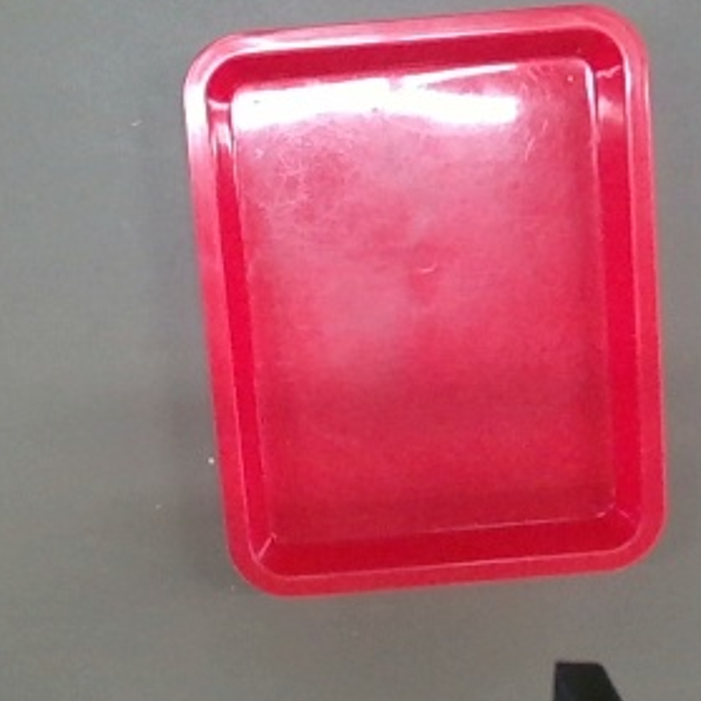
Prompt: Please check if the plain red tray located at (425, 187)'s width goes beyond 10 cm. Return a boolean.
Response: true

